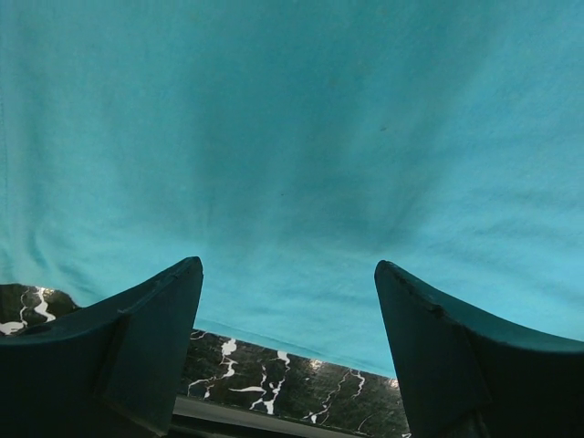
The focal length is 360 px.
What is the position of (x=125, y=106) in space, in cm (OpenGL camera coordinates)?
(-6.1, 4.2, -12.9)

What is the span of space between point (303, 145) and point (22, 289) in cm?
16.7

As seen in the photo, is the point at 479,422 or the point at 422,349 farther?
the point at 422,349

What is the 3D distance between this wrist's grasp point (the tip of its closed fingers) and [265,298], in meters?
0.04

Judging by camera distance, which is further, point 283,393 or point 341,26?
point 283,393

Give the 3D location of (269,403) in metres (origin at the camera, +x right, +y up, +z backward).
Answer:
(-0.017, -0.126, -0.246)

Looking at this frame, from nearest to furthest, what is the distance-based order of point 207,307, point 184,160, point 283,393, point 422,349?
point 422,349 → point 184,160 → point 207,307 → point 283,393

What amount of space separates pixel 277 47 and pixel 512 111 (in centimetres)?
8.7

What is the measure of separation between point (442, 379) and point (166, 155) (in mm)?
121

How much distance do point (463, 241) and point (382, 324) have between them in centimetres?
6.4

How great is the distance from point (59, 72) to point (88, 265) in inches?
3.63

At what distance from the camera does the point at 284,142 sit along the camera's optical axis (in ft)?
0.45

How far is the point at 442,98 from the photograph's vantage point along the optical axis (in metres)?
0.13

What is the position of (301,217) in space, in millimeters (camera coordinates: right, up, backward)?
(4, 2, -156)

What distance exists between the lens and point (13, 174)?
14.5 cm

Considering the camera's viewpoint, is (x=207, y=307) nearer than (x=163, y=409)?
No

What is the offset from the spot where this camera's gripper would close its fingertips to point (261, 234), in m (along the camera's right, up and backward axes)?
(-0.013, 0.014, -0.012)

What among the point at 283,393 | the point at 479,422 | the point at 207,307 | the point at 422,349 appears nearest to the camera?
the point at 479,422

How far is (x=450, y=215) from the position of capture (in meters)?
0.15

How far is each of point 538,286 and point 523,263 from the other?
0.78 inches

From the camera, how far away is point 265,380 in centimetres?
22.9

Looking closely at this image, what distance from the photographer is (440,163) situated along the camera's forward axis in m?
0.14

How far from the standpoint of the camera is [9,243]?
165 mm

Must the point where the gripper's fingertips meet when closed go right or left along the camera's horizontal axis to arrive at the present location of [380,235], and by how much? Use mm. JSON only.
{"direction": "right", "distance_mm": 41}

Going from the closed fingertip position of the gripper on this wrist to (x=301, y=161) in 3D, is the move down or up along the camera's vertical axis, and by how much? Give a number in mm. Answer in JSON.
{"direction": "up", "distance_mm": 43}

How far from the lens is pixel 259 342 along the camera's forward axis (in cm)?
20.5

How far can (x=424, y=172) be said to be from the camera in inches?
5.61
